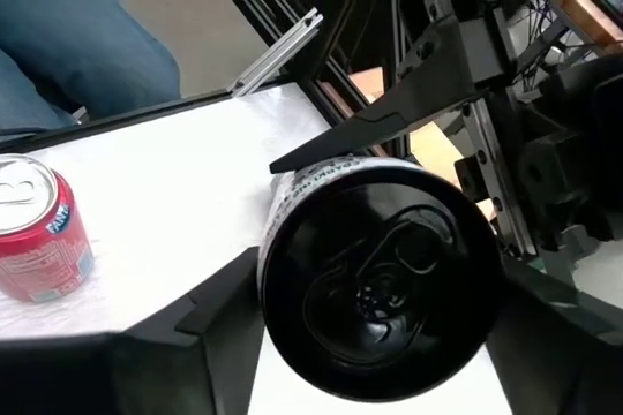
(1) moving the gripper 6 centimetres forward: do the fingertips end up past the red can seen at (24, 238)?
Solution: no
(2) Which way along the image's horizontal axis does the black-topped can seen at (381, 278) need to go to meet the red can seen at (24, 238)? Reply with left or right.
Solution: left
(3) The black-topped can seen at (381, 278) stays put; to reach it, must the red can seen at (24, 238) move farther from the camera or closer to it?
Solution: closer
